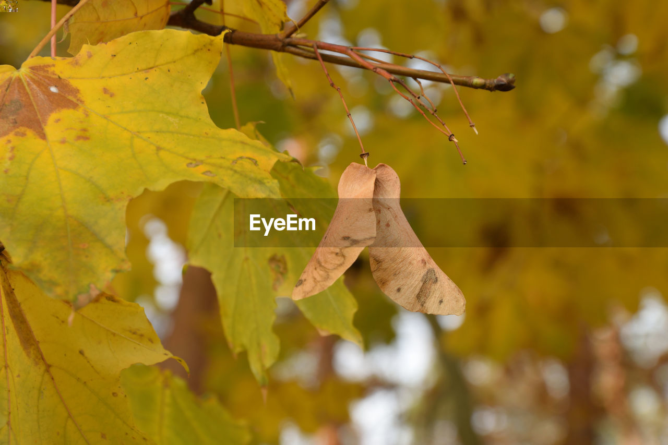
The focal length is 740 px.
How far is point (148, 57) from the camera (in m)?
0.204
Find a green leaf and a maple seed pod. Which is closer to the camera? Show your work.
Green leaf: at (266, 268), depth ≈ 26.4 cm
Maple seed pod: at (406, 256), depth ≈ 18.3 cm
Depths: 18.3 < 26.4
Closer to the camera: maple seed pod
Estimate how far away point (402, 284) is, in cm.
18.1
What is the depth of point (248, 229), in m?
0.267
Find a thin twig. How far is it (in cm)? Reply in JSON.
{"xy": [428, 62], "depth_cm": 21.2}
